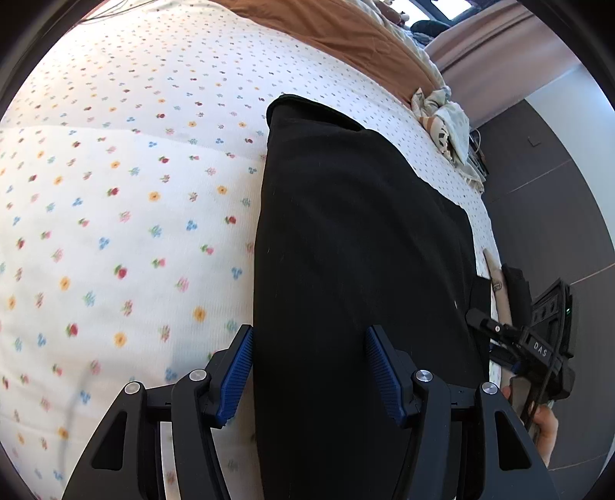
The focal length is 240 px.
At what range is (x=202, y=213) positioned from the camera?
143 millimetres

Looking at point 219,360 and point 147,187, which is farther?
point 147,187

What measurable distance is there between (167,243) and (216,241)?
3.3 centimetres

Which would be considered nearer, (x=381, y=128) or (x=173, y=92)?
(x=173, y=92)

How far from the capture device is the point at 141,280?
0.109 m

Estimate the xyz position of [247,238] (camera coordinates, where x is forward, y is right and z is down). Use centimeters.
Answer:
(15.7, -4.2, -2.0)

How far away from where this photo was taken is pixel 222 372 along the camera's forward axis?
0.075 m

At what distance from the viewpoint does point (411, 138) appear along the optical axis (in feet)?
1.413

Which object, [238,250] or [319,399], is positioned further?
[238,250]

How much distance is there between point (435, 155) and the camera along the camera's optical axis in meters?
0.481

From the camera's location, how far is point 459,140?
1.852 feet

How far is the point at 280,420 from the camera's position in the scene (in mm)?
94

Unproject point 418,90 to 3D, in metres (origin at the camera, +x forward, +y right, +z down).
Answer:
(0.570, 0.368, -0.597)

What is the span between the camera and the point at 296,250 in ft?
0.385

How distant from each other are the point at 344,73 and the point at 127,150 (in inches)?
18.90

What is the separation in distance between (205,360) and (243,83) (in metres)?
0.293

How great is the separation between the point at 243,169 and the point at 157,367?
15.4 cm

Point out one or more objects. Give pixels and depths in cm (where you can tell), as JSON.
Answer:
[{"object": "crumpled pale cloth", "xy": [445, 122], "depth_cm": 48.8}, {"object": "brown blanket", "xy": [345, 34]}, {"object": "flowered bedsheet", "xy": [115, 231], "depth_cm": 10.6}, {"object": "long black garment", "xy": [345, 250], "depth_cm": 12.8}]
